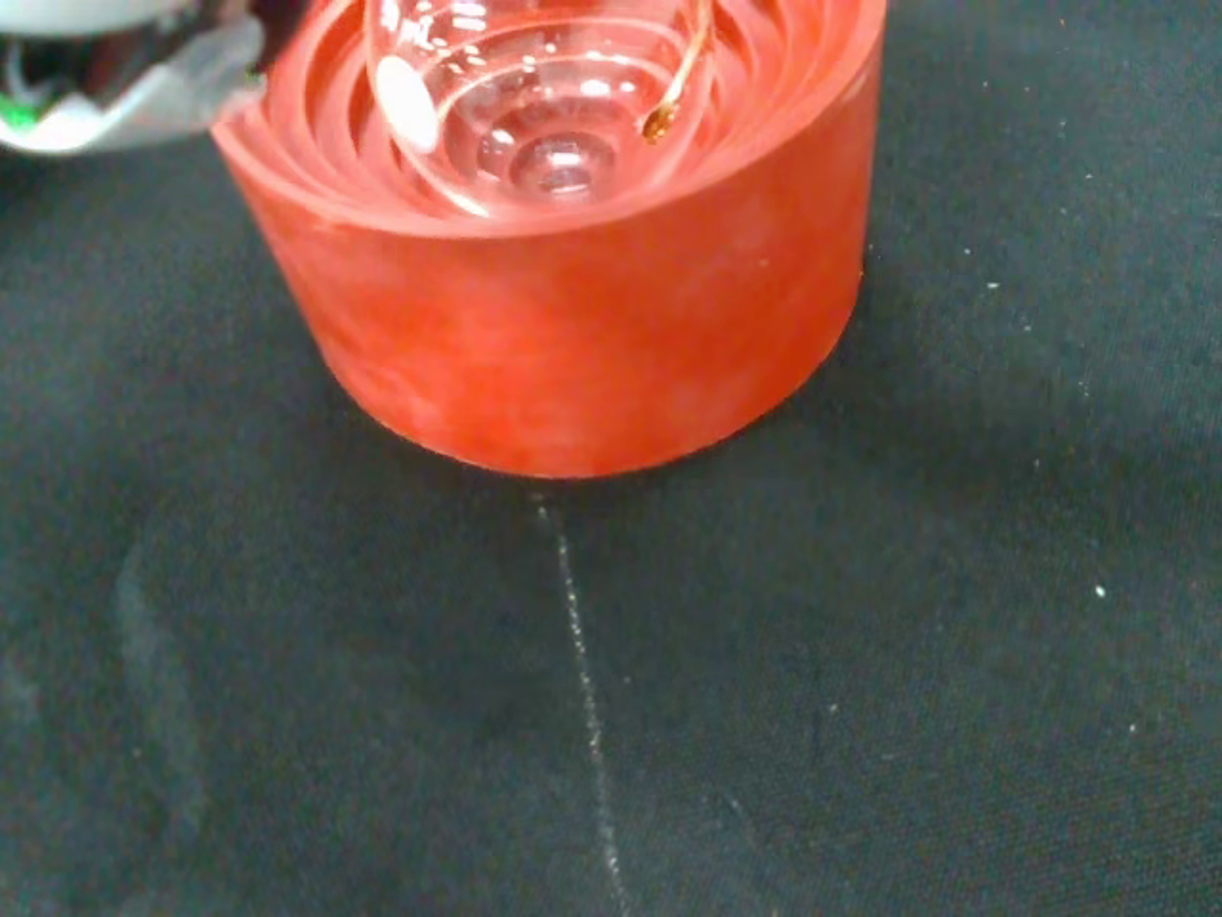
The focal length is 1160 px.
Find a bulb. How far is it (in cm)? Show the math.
Pixel: (527, 106)
Edges: (379, 108), (703, 108)
Apparent span = 703 - 379 = 324 px
Physical span ≈ 4.5 cm
Depth = focal length × physical span / apparent span = 1160 × 4.5 / 324 = 16.1 cm
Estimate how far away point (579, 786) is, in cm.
14.5
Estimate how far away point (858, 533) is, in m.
0.162
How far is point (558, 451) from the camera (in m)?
0.169
